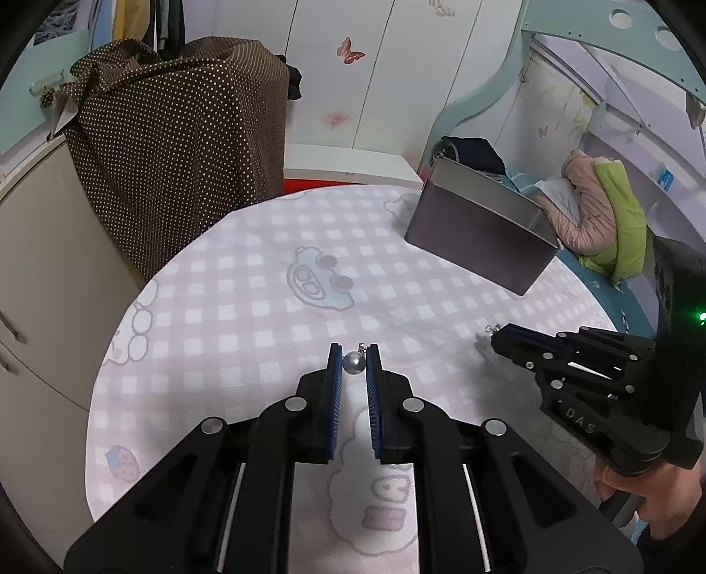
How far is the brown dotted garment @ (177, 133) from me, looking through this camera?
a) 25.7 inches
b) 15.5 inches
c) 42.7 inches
b
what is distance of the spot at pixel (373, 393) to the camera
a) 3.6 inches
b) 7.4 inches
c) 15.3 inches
a
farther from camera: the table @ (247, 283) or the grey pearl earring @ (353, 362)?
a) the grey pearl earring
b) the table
b
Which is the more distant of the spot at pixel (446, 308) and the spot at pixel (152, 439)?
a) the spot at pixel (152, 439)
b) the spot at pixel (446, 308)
b
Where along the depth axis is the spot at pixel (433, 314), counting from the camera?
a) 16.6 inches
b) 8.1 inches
b
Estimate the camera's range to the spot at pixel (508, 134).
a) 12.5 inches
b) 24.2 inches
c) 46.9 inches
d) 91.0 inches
c
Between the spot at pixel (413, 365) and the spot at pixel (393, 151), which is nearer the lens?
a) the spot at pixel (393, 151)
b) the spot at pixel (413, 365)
b
